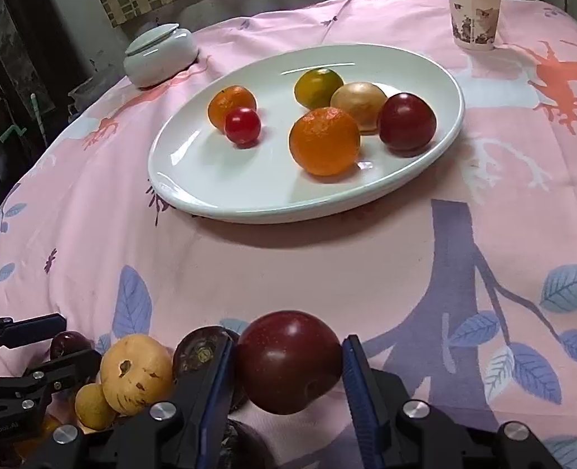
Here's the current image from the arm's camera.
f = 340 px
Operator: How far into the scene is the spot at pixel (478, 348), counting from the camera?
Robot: I'd say 13.2 cm.
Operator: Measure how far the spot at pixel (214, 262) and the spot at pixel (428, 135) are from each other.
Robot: 15.9 cm
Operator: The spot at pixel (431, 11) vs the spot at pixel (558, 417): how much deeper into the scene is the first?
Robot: Around 32.8 cm, I think.
